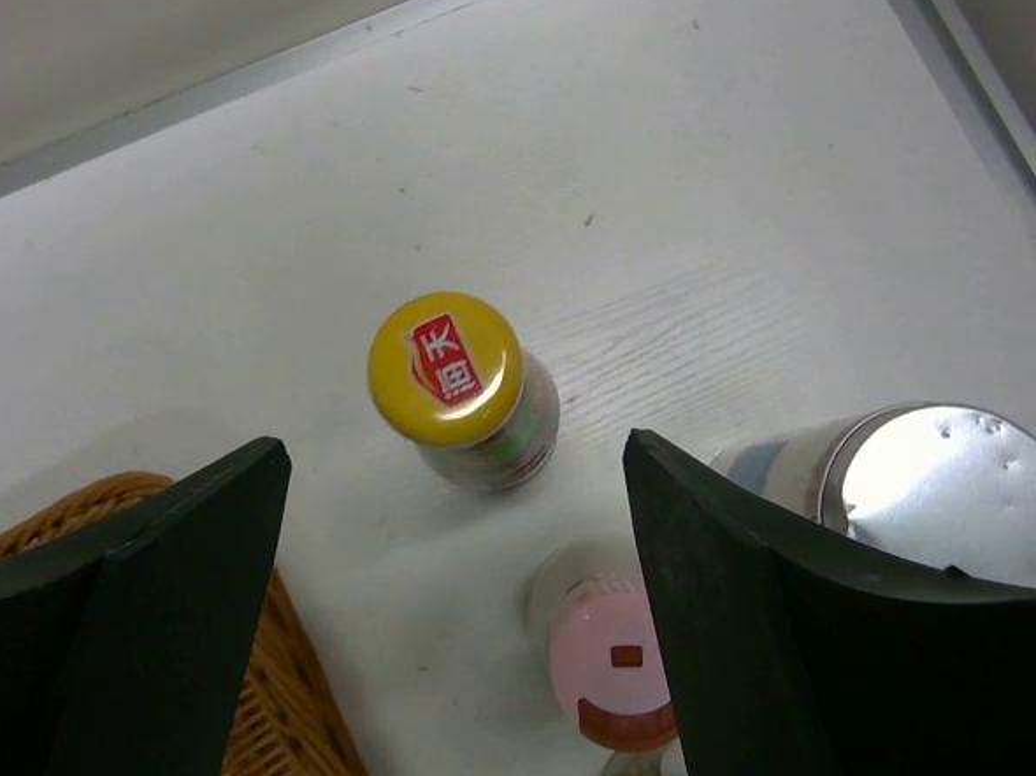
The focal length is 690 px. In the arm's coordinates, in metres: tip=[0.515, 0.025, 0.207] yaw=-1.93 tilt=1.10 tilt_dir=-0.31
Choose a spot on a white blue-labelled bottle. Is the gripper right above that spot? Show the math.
White blue-labelled bottle: at (922, 478)
Where the gripper would land: (453, 450)
Offset right in the picture ≈ 0.112 m
Offset up in the picture ≈ -0.006 m
Picture right, in the arm's axes = (cos(yaw), sin(yaw)) = (cos(-1.93), sin(-1.93)) = (-0.352, -0.936)
Picture up, in the arm's axes = (-sin(yaw), cos(yaw)) = (0.936, -0.352)
Move = offset right × picture right + offset up × picture up = 0.112 × (-0.352, -0.936) + (-0.006) × (0.936, -0.352) = (-0.045, -0.103) m
Target = tip + move = (0.515, 0.025) + (-0.045, -0.103) = (0.470, -0.078) m
Distance to move = √((-0.045)² + (-0.103)²) = 0.112 m
Lined up (within 0.02 m)? 0.112 ≥ 0.02, so no
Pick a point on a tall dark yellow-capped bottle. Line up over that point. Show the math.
Tall dark yellow-capped bottle: at (448, 381)
Where the gripper would land: (453, 450)
Offset right in the picture ≈ 0.001 m
Offset up in the picture ≈ 0.011 m
Picture right, in the arm's axes = (cos(yaw), sin(yaw)) = (cos(-1.93), sin(-1.93)) = (-0.352, -0.936)
Picture up, in the arm's axes = (-sin(yaw), cos(yaw)) = (0.936, -0.352)
Move = offset right × picture right + offset up × picture up = 0.001 × (-0.352, -0.936) + 0.011 × (0.936, -0.352) = (0.010, -0.005) m
Target = tip + move = (0.515, 0.025) + (0.010, -0.005) = (0.525, 0.020) m
Distance to move = √(0.010² + (-0.005)²) = 0.011 m
Lined up to begin with (within 0.02 m)? 0.011 < 0.02, so yes
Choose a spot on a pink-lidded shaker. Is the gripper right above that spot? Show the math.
Pink-lidded shaker: at (611, 662)
Where the gripper would land: (453, 450)
Offset right in the picture ≈ 0.036 m
Offset up in the picture ≈ -0.057 m
Picture right, in the arm's axes = (cos(yaw), sin(yaw)) = (cos(-1.93), sin(-1.93)) = (-0.352, -0.936)
Picture up, in the arm's axes = (-sin(yaw), cos(yaw)) = (0.936, -0.352)
Move = offset right × picture right + offset up × picture up = 0.036 × (-0.352, -0.936) + (-0.057) × (0.936, -0.352) = (-0.066, -0.014) m
Target = tip + move = (0.515, 0.025) + (-0.066, -0.014) = (0.449, 0.011) m
Distance to move = √((-0.066)² + (-0.014)²) = 0.067 m
Lined up (within 0.02 m)? 0.067 ≥ 0.02, so no
